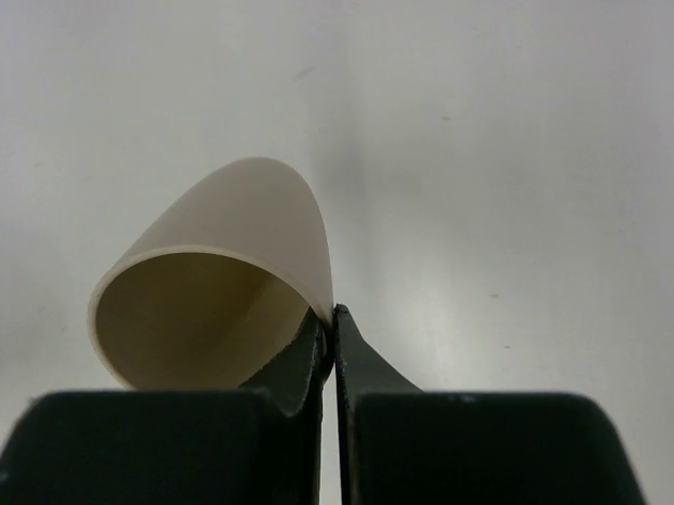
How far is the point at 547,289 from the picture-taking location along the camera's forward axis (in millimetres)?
298

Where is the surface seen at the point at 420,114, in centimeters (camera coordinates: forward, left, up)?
(30.8, -6.1, 10.2)

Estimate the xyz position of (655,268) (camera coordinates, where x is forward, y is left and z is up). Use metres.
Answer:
(0.290, -0.222, -0.011)

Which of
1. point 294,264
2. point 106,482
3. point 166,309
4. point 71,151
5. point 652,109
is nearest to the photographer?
point 106,482

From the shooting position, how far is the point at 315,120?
31.7cm

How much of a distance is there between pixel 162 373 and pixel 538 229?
0.863 feet

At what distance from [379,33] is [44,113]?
282 mm

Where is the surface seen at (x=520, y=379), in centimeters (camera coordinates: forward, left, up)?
(29.9, -13.2, -9.2)

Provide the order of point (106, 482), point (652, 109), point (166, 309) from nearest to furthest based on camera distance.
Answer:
point (106, 482)
point (166, 309)
point (652, 109)

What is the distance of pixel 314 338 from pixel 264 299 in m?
0.09

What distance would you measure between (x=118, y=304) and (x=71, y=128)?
0.28 metres

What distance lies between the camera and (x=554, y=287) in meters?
0.30

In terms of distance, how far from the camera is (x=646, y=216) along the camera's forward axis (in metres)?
0.29

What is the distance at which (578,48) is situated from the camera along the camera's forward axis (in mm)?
296

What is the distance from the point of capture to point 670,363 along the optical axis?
0.948ft

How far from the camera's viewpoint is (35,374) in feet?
1.12

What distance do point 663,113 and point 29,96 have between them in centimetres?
48.9

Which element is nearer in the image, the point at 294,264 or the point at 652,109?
the point at 294,264

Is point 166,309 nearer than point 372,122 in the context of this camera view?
Yes

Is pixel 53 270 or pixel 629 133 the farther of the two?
pixel 53 270

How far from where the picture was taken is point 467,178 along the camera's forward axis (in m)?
0.30

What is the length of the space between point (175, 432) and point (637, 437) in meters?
0.36

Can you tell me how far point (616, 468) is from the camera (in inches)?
1.21
